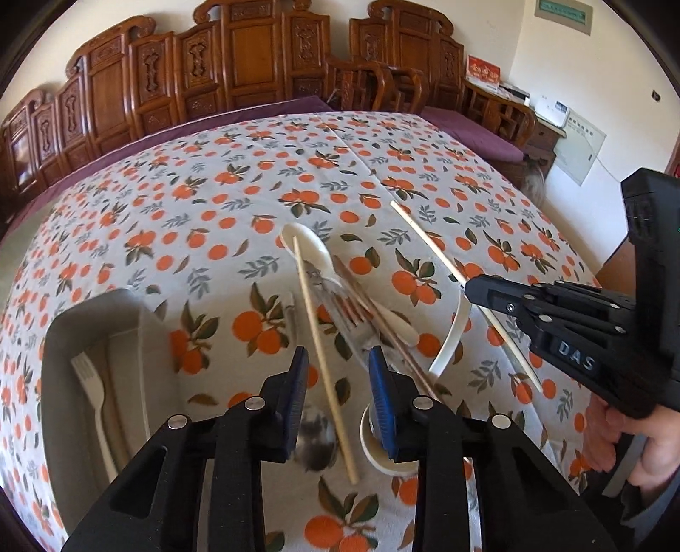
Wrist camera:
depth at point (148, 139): 28.6 in.
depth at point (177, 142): 16.6 in.
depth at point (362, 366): 7.3 in.
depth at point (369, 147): 16.0 in.
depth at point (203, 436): 2.6 in.
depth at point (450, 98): 43.3 in.
